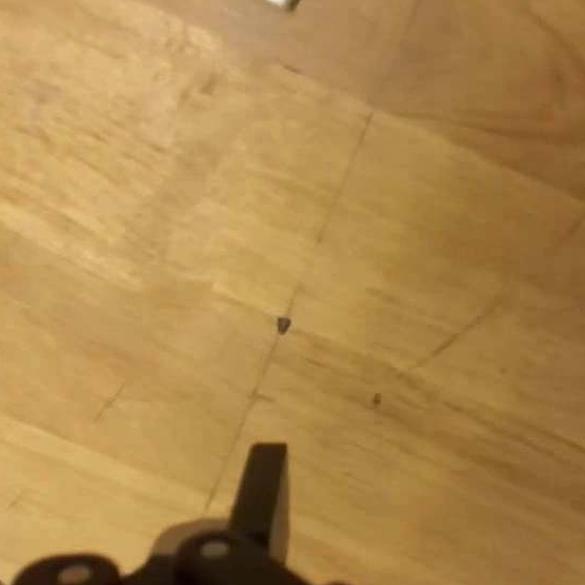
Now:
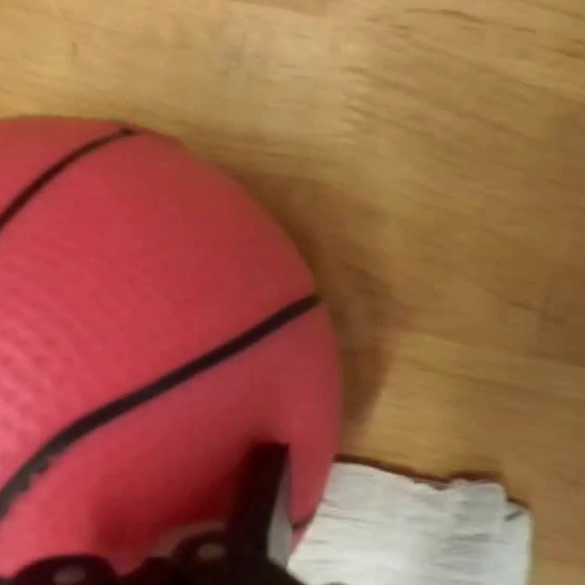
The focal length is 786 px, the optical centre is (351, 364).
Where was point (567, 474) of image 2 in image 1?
[9, 497]
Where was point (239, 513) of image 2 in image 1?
on the gripper
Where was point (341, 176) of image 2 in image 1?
out of view
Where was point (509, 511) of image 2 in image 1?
out of view
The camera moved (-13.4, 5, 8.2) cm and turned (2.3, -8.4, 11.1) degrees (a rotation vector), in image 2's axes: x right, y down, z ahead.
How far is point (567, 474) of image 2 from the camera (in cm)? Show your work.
Match in image 1: (9, 497)
Lens distortion: small
Corrected for the turn = (9, 497) rotated by (-2.3, 8.4, -11.1) degrees = (169, 573)
Shift in x = 169 - 567 = -398 px
Pixels from centre = 169 - 351 = -182 px
Depth = (focal length * move right - pixels from centre * move ahead) / shift = (786 * (-13.4) - (-182) * 8.2) / (-398) = (-10532.4 - (-1492.4)) / (-398) = -9040 / (-398) = 22.7 cm
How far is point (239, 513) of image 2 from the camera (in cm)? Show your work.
Match in image 1: it moves with the camera, so can't triangulate
Depth by eye ~ 12.9 cm
